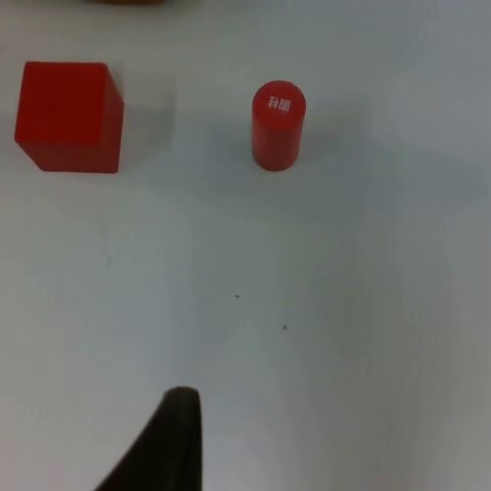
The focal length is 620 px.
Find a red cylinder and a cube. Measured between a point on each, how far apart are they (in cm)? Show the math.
Red cylinder: pixel (279, 101), depth ~ 33.4 cm
Cube: pixel (70, 115), depth ~ 35.4 cm
Gap in the image plane ~ 11.7 cm
Depth gap = 35.4 - 33.4 = 2.0 cm
Straight-line distance = sqrt(gap in the image plane**2 + depth gap**2) = sqrt(11.7**2 + 2.0**2) = 11.9 cm
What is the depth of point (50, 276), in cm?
38.0
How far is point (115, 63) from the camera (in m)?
0.42
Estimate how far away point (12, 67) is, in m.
0.42
